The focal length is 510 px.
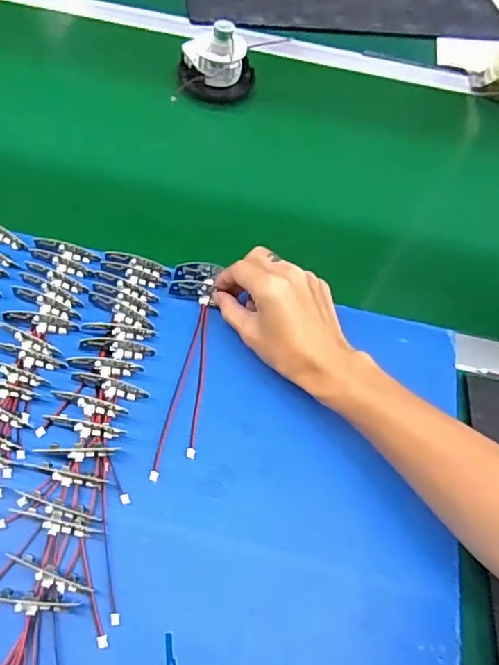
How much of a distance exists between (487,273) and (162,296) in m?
0.605

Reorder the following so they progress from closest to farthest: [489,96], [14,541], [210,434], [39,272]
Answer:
1. [14,541]
2. [210,434]
3. [39,272]
4. [489,96]

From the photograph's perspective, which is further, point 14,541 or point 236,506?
point 236,506

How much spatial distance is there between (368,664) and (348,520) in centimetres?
9.6

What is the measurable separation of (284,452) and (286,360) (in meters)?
0.074

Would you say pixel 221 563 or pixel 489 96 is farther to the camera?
pixel 489 96

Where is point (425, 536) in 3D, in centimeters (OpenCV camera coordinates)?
(13.1, 15.6, 39.6)

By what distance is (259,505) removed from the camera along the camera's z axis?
39.0cm

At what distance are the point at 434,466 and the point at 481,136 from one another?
61.9 cm

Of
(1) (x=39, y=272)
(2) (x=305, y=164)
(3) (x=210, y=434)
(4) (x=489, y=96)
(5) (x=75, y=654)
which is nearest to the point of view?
(5) (x=75, y=654)

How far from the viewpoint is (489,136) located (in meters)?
0.804

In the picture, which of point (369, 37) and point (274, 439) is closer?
point (274, 439)

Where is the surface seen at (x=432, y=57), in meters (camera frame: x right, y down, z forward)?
(0.247, -0.376, 0.781)

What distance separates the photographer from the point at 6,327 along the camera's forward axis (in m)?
0.413

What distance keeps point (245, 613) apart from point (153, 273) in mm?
301

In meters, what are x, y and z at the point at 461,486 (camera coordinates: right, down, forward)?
(0.134, 0.100, 0.340)

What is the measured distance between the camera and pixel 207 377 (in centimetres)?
43.8

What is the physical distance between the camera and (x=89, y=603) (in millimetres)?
324

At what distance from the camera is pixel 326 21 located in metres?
0.798

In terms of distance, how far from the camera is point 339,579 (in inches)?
14.60

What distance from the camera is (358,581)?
37.3 cm

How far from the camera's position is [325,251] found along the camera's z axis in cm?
92.5

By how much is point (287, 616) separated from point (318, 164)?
27.07 inches
